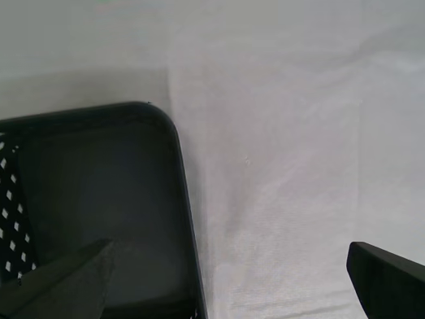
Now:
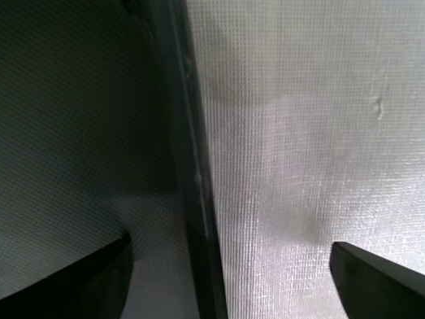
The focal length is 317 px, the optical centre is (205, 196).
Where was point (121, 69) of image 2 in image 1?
[155, 150]
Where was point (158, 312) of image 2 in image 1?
[166, 249]
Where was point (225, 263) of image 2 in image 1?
[194, 225]
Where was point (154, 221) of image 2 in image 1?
[165, 206]
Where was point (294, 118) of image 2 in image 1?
[216, 165]
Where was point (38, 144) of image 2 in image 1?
[124, 176]
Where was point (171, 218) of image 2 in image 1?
[172, 204]
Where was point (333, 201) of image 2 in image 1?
[236, 197]
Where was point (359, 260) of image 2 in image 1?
on the gripper
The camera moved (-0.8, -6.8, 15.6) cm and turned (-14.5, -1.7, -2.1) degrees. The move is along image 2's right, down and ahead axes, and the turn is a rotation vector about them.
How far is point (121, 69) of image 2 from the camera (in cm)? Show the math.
In image 1: (155, 150)
Lens distortion: small
Corrected for the turn = (155, 150) rotated by (14.5, 1.7, 2.1) degrees = (165, 62)
Disparity in x = 165 - 121 = 44 px
Pixels from centre = 165 - 205 = -40 px
Depth = (focal length * move right - pixels from centre * move ahead) / disparity = (317 * (-0.8) - (-40) * 15.6) / 44 = (-253.6 - (-624)) / 44 = 370.4 / 44 = 8.4 cm
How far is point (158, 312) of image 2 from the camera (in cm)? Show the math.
In image 1: (166, 249)
Lens distortion: small
Corrected for the turn = (166, 249) rotated by (14.5, 1.7, 2.1) degrees = (175, 167)
Disparity in y = 167 - 312 = -145 px
Pixels from centre = 167 - 196 = -29 px
Depth = (focal length * move down - pixels from centre * move ahead) / disparity = (317 * (-6.8) - (-29) * 15.6) / (-145) = (-2155.6 - (-452.4)) / (-145) = -1703.2 / (-145) = 11.7 cm
